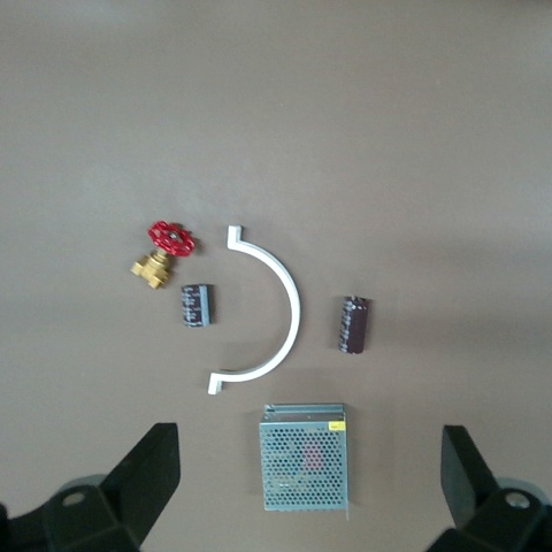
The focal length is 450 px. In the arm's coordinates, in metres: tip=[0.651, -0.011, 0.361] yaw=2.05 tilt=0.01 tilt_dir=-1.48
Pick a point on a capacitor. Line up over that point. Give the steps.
Capacitor: pixel (353, 324)
Spot straight below the gripper: (333, 307)
Gap right in the image ≈ 0.023 m
Gap up in the image ≈ -0.015 m
Image right, in the arm's axes = (cos(yaw), sin(yaw)) = (cos(2.05), sin(2.05)) = (-0.461, 0.887)
Image up, in the arm's axes = (-sin(yaw), cos(yaw)) = (-0.887, -0.461)
Move = gap right × image right + gap up × image up = 0.023 × (-0.461, 0.887) + (-0.015) × (-0.887, -0.461) = (0.003, 0.027) m
New position = tip + move = (0.651, -0.011) + (0.003, 0.027) = (0.654, 0.016) m
Distance to move = √(0.003² + 0.027²) = 0.027 m
Lined up before the move (within 0.02 m)? 0.027 ≥ 0.02, so no
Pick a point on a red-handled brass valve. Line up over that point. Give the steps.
Red-handled brass valve: pixel (175, 242)
Spot straight below the gripper: (333, 307)
Gap right in the image ≈ -0.170 m
Gap up in the image ≈ 0.081 m
Image right, in the arm's axes = (cos(yaw), sin(yaw)) = (cos(2.05), sin(2.05)) = (-0.461, 0.887)
Image up, in the arm's axes = (-sin(yaw), cos(yaw)) = (-0.887, -0.461)
Move = gap right × image right + gap up × image up = -0.170 × (-0.461, 0.887) + 0.081 × (-0.887, -0.461) = (0.007, -0.188) m
New position = tip + move = (0.651, -0.011) + (0.007, -0.188) = (0.658, -0.199) m
Distance to move = √(0.007² + (-0.188)²) = 0.188 m
Lined up before the move (within 0.02 m)? 0.188 ≥ 0.02, so no
